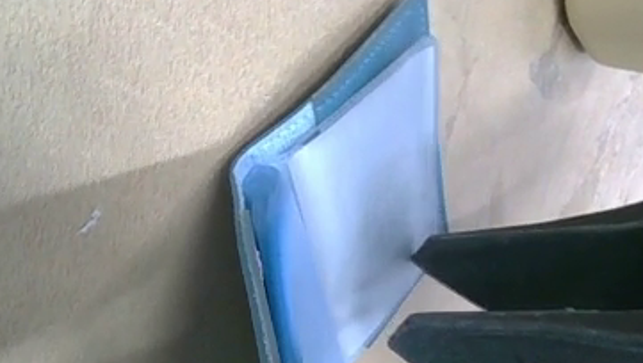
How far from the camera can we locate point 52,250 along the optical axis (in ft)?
0.491

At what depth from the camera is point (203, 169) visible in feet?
0.587

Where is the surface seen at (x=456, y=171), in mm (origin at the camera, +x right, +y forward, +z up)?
(50, 286, 3)

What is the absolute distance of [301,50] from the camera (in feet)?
0.648

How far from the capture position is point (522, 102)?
320 mm

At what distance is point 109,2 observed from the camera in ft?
0.487

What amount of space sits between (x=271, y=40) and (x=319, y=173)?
0.118 feet

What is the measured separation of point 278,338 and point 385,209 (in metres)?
0.067

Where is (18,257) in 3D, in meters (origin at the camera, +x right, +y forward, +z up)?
(-0.057, 0.144, -0.014)

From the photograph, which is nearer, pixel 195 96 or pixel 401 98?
pixel 195 96

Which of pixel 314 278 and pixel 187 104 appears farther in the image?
pixel 314 278

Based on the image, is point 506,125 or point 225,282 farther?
point 506,125

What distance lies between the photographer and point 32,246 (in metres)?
0.146

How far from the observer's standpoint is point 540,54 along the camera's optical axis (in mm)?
324

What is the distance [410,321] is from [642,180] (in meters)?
0.369

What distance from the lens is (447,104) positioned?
268mm

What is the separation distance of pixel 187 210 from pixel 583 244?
135 millimetres

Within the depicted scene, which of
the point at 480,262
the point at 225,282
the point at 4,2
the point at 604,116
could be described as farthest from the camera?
the point at 604,116

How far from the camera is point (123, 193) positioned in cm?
16.1

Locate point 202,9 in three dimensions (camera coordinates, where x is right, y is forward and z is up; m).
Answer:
(-0.025, 0.168, 0.036)

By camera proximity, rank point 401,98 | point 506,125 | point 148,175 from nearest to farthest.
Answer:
point 148,175
point 401,98
point 506,125

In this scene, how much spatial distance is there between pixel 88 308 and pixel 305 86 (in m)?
0.080

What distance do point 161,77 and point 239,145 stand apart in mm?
31
